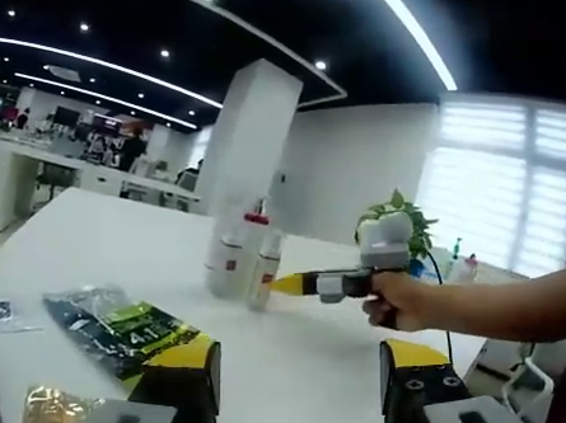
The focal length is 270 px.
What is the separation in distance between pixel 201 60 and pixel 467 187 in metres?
3.789

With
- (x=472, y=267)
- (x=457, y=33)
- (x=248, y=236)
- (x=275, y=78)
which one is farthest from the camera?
(x=275, y=78)

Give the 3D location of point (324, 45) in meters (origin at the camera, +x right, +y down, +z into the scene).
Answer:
(0.437, -1.832, 2.530)

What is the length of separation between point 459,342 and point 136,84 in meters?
5.853

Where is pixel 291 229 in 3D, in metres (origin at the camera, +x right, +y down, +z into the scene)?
(0.120, 0.241, 3.633)

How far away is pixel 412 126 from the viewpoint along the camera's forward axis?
8.672ft

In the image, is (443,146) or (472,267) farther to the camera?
(443,146)

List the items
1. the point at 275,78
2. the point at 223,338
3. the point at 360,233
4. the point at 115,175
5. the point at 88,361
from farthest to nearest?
1. the point at 275,78
2. the point at 115,175
3. the point at 360,233
4. the point at 223,338
5. the point at 88,361

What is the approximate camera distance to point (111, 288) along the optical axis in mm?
270

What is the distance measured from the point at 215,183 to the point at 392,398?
2.941 m

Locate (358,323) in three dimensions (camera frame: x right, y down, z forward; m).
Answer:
(0.122, 0.183, 0.404)

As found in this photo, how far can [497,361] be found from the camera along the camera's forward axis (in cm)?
138.8

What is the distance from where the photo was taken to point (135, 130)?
4546 mm

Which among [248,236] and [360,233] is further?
[248,236]

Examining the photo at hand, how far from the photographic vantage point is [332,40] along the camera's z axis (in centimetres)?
240.1

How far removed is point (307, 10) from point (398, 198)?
2059 millimetres

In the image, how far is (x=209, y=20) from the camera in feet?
8.189

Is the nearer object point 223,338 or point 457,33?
point 223,338

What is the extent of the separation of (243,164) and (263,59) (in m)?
1.360

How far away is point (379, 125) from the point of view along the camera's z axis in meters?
2.983

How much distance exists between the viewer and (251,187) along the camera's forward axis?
3.064 metres

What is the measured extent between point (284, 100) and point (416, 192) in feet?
6.126

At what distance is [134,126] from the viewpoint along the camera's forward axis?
14.862 feet
